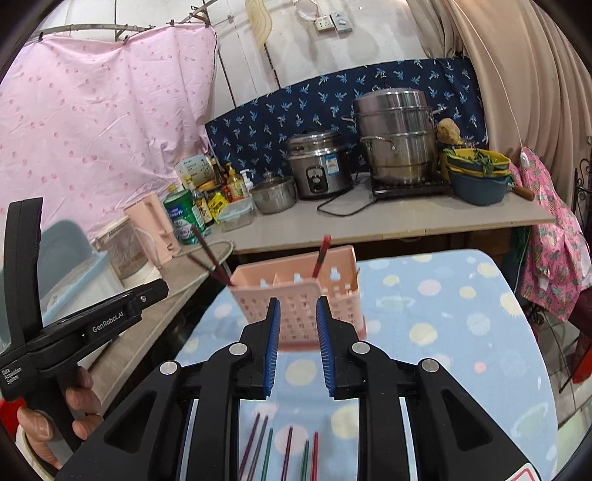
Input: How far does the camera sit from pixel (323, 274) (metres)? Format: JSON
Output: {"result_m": 0.353}
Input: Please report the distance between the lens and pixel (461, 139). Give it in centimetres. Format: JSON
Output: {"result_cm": 68.6}
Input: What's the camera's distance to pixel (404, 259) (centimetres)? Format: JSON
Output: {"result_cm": 49.0}
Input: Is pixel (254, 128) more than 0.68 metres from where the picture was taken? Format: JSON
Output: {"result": true}
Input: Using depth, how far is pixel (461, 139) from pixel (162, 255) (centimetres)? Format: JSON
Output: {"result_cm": 124.6}
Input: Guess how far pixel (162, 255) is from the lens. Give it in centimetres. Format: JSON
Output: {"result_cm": 70.0}
